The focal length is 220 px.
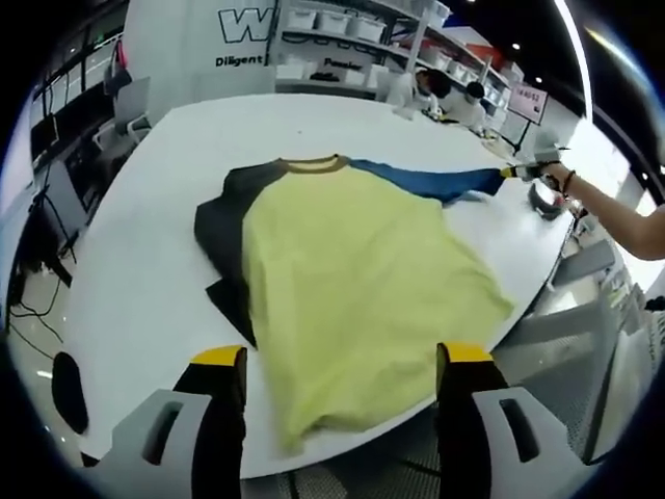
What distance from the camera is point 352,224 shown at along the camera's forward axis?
0.982 feet

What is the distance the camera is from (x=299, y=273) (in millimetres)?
231

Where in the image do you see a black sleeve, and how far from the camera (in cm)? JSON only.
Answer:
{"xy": [223, 229], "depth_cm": 23.2}

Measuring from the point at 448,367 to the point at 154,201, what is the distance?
424 millimetres

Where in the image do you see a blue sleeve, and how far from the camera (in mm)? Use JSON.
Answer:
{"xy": [431, 181], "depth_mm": 438}

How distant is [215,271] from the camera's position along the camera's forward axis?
0.713ft

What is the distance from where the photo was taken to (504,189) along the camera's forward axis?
0.596m

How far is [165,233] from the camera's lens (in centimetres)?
23.4

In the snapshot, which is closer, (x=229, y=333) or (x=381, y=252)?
(x=229, y=333)

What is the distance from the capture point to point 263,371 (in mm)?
164

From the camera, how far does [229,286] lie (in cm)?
20.7

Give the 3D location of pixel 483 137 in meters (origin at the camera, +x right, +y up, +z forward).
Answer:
(1.078, 0.827, 1.213)

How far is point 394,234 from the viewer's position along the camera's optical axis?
0.301m

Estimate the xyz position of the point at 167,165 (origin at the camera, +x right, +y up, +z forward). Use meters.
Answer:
(-0.357, 0.175, 0.335)

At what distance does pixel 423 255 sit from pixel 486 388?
0.241 metres

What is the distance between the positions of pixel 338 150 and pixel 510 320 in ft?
1.553

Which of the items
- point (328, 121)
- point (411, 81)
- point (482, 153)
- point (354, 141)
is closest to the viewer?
point (354, 141)

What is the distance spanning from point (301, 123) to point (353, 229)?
44.4 cm

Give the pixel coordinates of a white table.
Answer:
(136,281)

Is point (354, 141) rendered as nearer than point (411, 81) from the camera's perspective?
Yes
